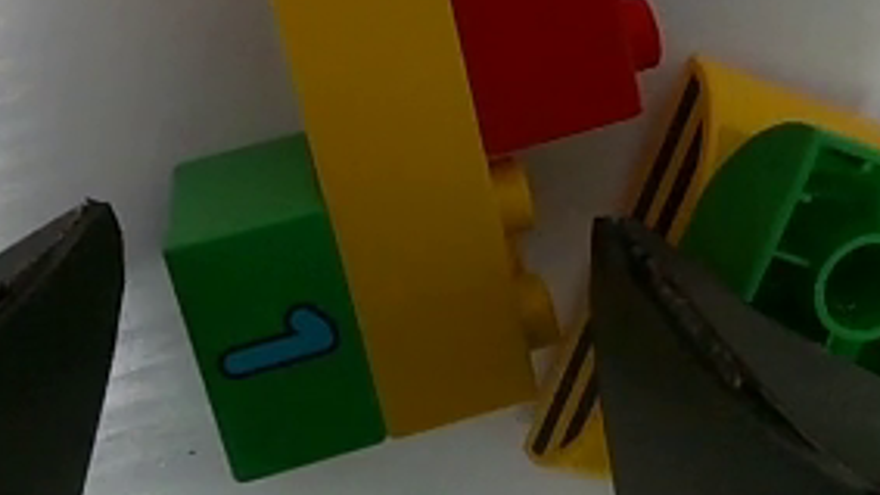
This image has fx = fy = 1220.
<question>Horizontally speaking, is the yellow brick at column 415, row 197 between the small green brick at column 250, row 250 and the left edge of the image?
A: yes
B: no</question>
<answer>B</answer>
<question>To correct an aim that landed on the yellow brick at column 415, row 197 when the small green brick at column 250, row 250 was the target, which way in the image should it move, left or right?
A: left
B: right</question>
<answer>A</answer>
